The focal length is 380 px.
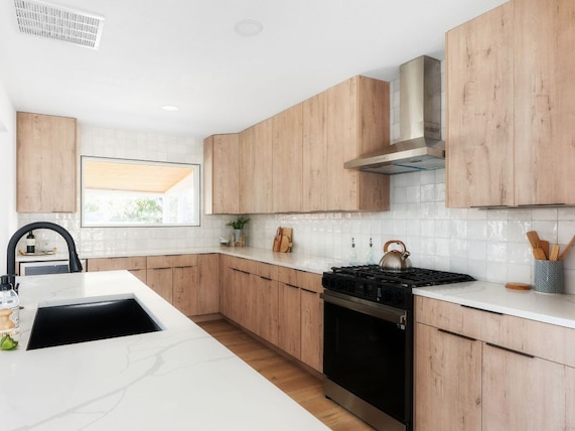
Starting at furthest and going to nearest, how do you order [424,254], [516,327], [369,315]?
[424,254] > [369,315] > [516,327]

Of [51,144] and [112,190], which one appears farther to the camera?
[112,190]

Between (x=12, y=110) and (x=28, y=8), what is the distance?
211 centimetres

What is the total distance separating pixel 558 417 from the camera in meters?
1.59

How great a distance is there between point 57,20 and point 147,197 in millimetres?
3059

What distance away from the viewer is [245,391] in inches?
32.0

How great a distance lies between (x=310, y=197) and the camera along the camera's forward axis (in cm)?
351

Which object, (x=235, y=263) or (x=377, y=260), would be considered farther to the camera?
(x=235, y=263)

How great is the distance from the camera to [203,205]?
17.1ft

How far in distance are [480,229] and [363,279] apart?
2.71ft

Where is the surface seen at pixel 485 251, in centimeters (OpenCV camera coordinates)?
(126, 23, 246)

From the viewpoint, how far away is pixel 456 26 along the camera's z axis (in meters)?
2.27

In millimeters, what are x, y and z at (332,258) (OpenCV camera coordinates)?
(439, 417, 3728)

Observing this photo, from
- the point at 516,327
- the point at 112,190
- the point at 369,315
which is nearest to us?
the point at 516,327

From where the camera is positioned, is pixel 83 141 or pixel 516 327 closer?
pixel 516 327

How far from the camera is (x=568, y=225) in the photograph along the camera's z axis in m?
2.08

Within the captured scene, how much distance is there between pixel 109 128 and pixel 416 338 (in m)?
4.24

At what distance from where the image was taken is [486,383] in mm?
1835

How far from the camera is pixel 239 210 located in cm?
492

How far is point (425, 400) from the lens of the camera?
212 centimetres

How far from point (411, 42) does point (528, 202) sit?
48.6 inches

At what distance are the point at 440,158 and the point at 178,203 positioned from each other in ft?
12.4

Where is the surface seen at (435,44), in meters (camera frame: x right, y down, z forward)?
(0.96, -1.11, 2.50)
